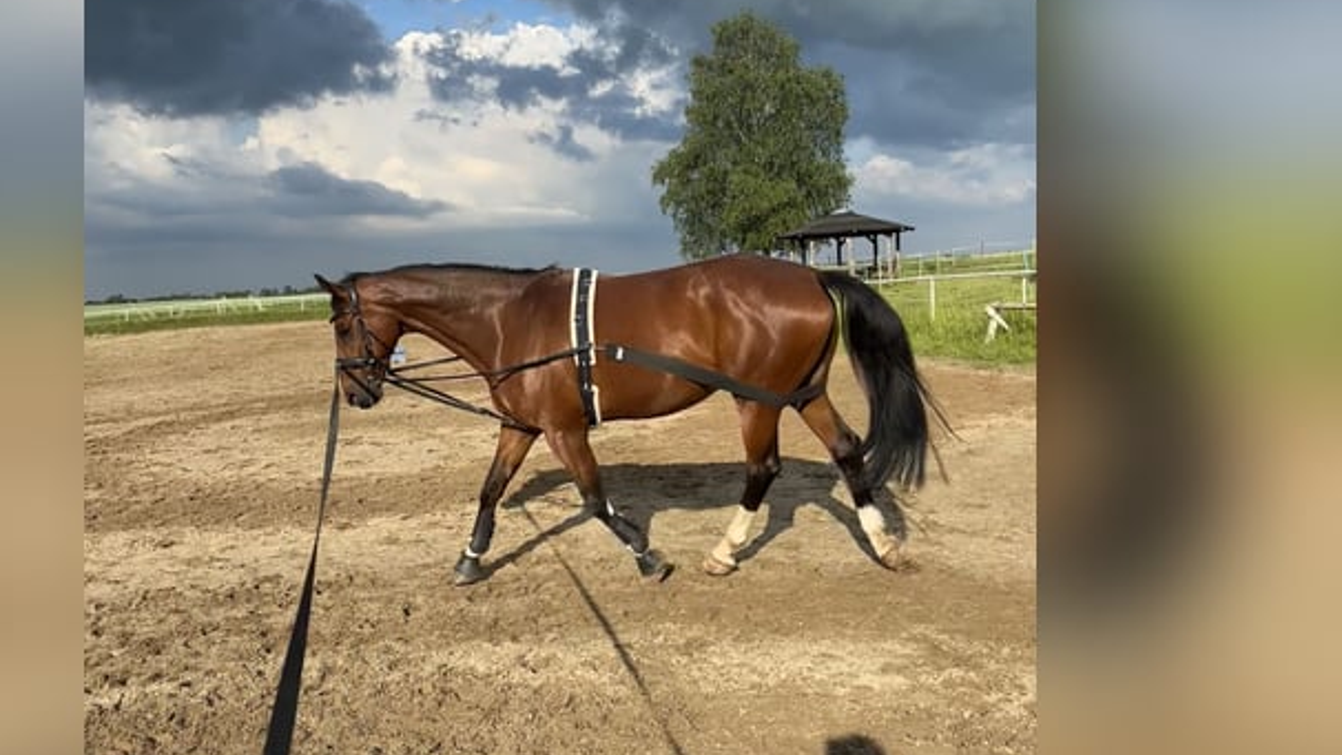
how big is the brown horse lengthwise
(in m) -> 2.45
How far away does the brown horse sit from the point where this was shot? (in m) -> 4.17
